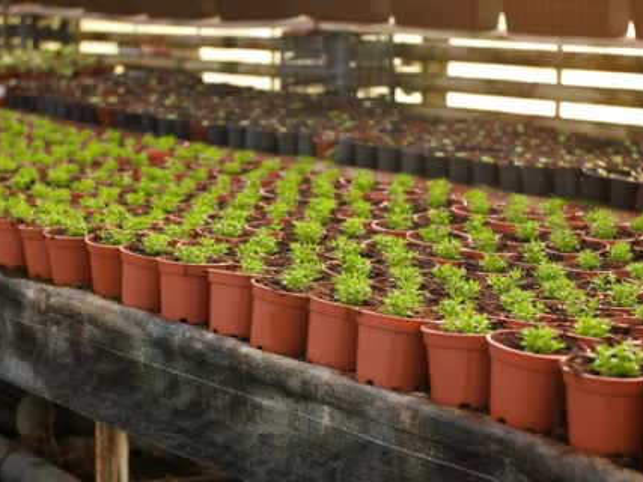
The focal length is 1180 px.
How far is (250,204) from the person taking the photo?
215 inches

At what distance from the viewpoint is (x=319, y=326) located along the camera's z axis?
3553 mm

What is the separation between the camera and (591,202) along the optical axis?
6.58m

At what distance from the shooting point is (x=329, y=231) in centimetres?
494

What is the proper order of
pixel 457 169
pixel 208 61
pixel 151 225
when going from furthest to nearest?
pixel 208 61 > pixel 457 169 > pixel 151 225

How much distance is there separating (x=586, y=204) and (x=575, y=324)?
11.0 ft

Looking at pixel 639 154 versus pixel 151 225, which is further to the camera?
pixel 639 154

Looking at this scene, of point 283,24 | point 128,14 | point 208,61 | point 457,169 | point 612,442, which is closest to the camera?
point 612,442

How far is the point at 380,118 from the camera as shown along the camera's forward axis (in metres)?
9.51

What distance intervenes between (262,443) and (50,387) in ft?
3.91

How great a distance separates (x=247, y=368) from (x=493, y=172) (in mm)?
3781

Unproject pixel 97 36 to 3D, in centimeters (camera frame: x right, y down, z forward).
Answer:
(-287, -261, 1515)

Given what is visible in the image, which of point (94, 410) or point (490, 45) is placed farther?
point (490, 45)

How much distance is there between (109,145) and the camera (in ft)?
25.3

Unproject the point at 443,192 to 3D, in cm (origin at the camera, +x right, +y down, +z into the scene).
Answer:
(59, -24, 570)

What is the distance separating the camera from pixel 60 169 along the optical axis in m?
6.41

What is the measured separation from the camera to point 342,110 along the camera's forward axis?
32.5 feet

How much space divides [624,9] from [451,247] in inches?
138

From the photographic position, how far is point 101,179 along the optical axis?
6.38 m

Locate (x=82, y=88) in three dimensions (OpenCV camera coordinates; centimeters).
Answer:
(-242, -155, 1200)

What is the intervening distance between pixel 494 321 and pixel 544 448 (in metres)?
0.55

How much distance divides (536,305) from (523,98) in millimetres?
6499

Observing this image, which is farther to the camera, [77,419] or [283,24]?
[283,24]
